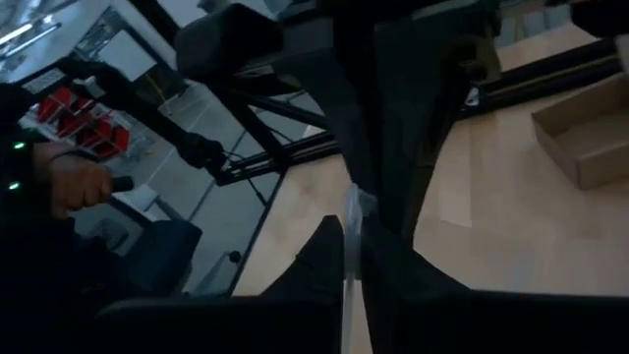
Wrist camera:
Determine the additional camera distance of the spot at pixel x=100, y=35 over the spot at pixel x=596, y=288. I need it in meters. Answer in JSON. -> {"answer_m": 4.14}
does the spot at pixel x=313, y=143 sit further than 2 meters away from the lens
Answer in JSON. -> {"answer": false}
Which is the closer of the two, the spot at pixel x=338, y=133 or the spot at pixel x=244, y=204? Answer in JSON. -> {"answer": "spot at pixel x=338, y=133"}
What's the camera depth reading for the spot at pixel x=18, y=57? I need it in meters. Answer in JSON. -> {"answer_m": 3.91}
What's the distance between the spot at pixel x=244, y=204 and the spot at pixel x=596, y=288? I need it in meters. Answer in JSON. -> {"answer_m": 2.08}
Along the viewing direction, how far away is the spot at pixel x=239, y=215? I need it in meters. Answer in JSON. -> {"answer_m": 2.17}
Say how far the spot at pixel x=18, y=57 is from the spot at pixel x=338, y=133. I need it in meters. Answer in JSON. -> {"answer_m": 5.50}
